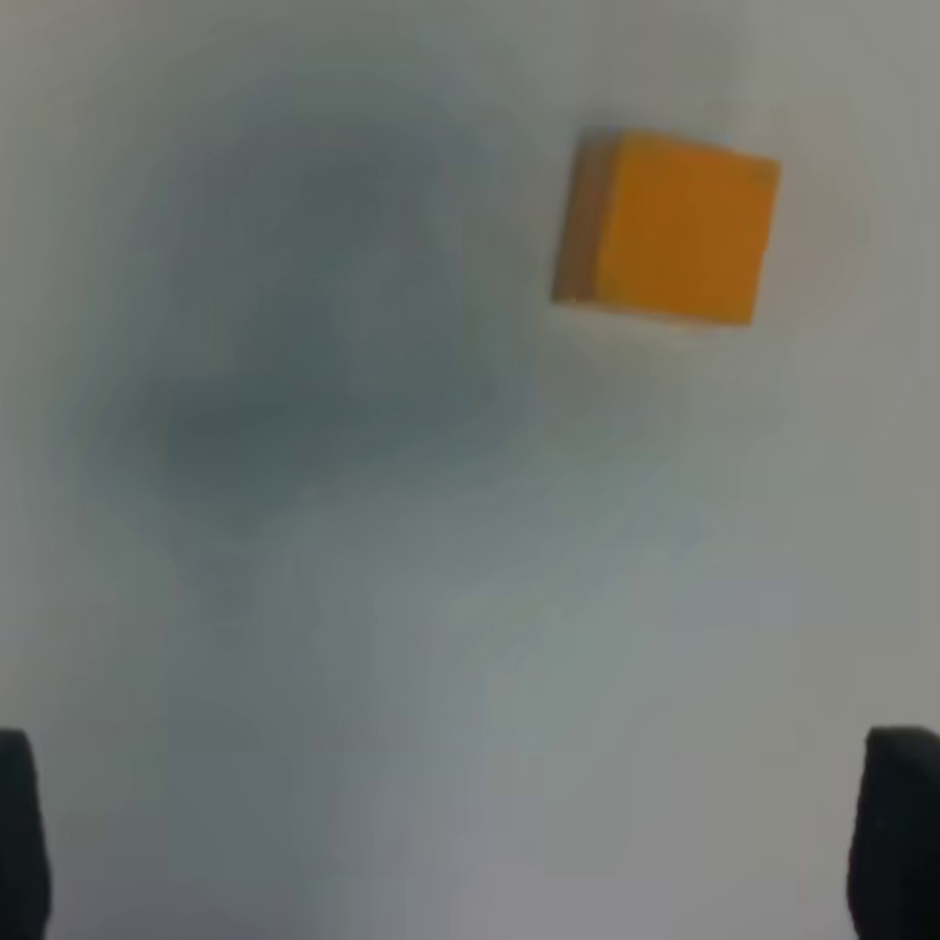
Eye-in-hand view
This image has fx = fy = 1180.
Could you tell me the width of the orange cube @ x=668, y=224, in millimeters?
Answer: 54
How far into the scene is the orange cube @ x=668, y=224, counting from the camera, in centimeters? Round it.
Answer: 29
